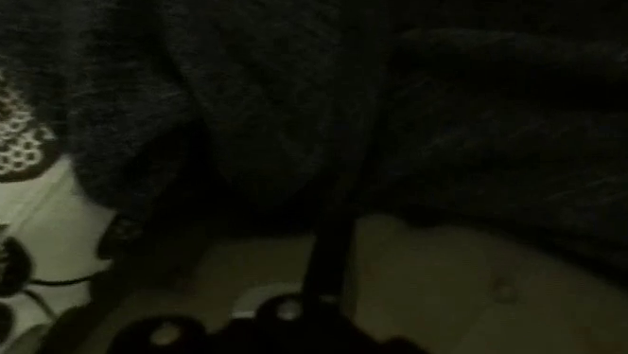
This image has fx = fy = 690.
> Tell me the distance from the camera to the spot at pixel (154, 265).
The depth is 64.7 cm.
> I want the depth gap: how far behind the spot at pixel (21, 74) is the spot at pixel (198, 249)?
The gap is 17.4 cm.
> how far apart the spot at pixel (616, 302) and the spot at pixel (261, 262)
About 34.3 cm.
